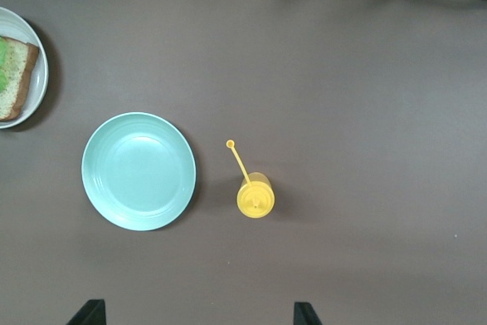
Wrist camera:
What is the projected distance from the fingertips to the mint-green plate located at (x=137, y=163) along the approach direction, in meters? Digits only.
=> 0.406
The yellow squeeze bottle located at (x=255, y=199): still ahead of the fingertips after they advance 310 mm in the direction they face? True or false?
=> false
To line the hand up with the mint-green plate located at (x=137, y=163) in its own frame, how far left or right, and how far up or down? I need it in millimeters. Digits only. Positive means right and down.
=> -135, -63
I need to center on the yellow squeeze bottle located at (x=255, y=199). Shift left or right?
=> right
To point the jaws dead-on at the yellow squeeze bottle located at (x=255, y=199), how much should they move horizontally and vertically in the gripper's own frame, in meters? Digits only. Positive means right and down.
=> 0.053, -0.023
